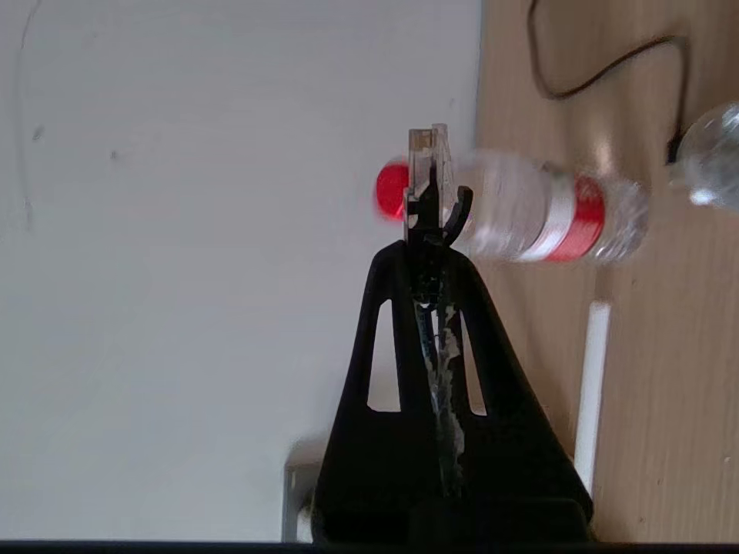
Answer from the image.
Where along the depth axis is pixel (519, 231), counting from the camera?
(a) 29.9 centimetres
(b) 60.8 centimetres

(a) 29.9 centimetres

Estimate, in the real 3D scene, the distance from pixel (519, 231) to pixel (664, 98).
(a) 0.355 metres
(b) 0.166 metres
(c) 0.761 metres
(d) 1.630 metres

(b) 0.166 metres

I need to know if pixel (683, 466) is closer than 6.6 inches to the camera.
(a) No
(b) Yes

(a) No

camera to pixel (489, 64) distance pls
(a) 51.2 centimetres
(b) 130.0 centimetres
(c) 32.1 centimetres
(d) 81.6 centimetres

(a) 51.2 centimetres

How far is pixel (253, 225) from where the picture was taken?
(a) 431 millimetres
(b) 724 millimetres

(a) 431 millimetres

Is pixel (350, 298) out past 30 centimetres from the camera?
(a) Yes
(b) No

(a) Yes

